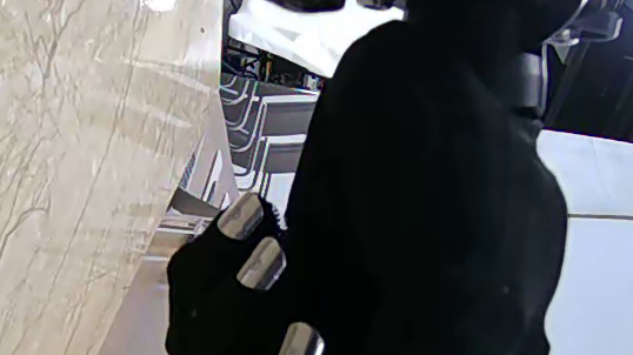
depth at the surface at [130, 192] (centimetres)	63.2
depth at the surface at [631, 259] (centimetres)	102.9
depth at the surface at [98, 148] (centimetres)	53.0
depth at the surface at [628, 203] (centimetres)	118.9
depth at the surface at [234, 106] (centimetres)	124.3
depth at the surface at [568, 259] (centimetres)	100.5
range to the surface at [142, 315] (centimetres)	70.9
